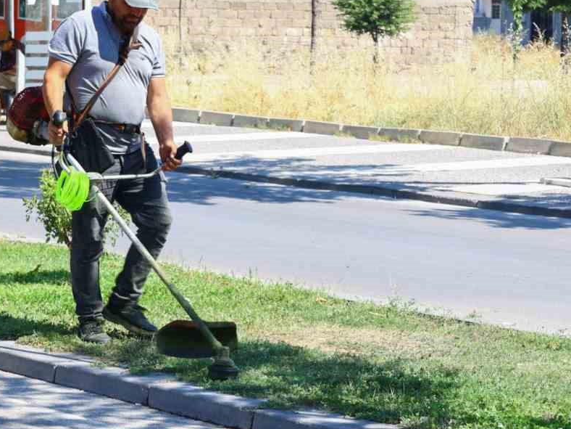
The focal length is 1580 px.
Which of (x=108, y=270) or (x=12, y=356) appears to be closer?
(x=12, y=356)

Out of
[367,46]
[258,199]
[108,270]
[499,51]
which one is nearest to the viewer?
[108,270]

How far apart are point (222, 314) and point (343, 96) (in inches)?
632

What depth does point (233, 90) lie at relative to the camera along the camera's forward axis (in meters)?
25.7

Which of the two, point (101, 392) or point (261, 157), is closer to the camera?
point (101, 392)

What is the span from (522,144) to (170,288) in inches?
537

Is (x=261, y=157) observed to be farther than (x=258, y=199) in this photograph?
Yes

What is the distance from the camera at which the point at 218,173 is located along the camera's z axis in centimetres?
1826

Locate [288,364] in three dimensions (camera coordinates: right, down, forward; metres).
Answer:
(0.01, 0.73, 7.77)

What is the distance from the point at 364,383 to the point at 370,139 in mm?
15137

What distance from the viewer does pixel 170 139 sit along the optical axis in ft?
27.0

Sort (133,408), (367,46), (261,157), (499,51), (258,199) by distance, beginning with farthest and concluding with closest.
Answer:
(367,46)
(499,51)
(261,157)
(258,199)
(133,408)

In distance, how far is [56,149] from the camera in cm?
834

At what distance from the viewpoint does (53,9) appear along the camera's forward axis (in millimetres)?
23549

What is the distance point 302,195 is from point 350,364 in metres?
8.82

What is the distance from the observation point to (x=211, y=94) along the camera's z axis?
2626cm

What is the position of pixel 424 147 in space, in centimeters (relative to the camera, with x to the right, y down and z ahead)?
(186, -89, 2128)

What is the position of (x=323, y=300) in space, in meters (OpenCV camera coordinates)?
(0.23, 0.52, 9.58)

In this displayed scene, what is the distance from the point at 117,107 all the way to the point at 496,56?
64.3 feet

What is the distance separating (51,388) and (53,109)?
139 centimetres

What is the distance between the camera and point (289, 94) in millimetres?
25139

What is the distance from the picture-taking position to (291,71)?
27.2 metres

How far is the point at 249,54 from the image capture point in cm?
3079
